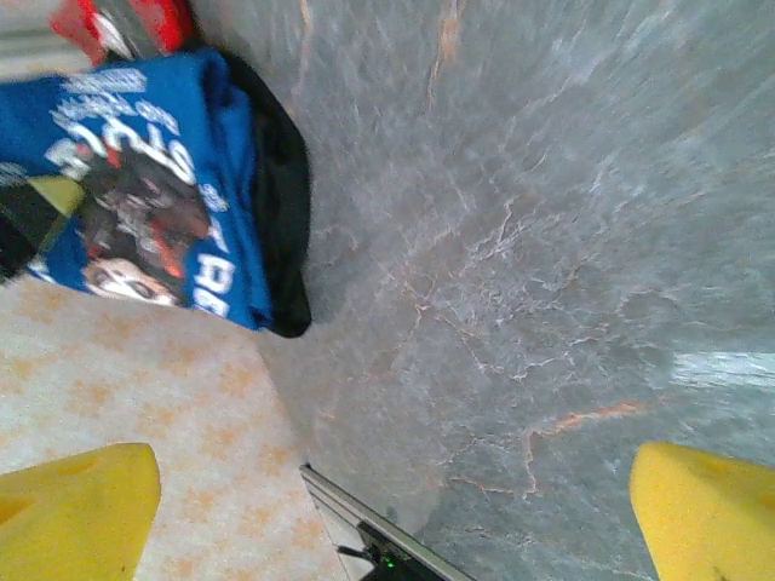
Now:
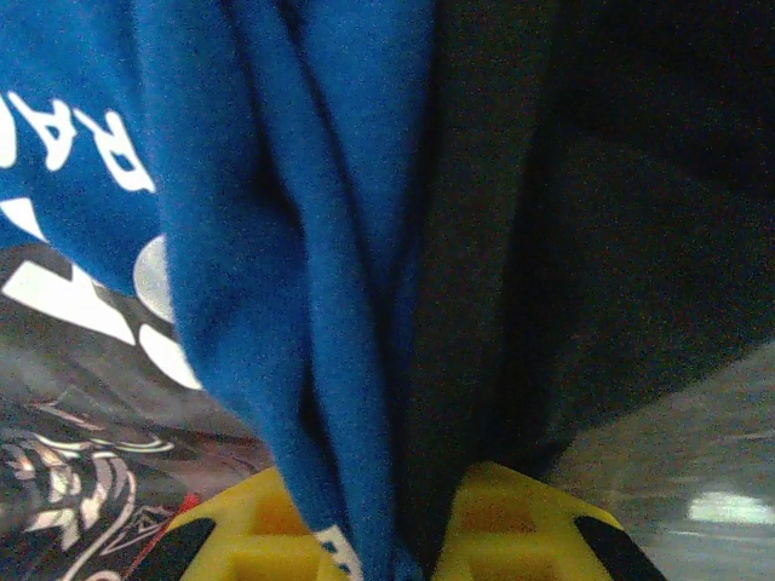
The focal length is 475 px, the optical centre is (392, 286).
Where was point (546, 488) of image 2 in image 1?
on the gripper
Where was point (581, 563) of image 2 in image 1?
on the gripper
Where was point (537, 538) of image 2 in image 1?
on the gripper
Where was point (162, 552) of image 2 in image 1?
on the gripper
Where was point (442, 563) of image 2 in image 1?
on the gripper
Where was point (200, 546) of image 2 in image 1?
on the gripper
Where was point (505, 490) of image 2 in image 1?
on the gripper
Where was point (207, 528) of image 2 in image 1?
on the gripper
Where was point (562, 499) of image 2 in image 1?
on the gripper
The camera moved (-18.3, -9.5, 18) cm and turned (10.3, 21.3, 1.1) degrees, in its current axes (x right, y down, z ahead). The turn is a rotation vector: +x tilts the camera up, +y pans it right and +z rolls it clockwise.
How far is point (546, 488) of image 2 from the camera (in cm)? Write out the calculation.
Same point in image 1: it moves with the camera, so can't triangulate
Depth ≈ 7.1 cm
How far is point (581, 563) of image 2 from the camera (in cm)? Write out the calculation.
Same point in image 1: it moves with the camera, so can't triangulate
Depth ≈ 5.4 cm
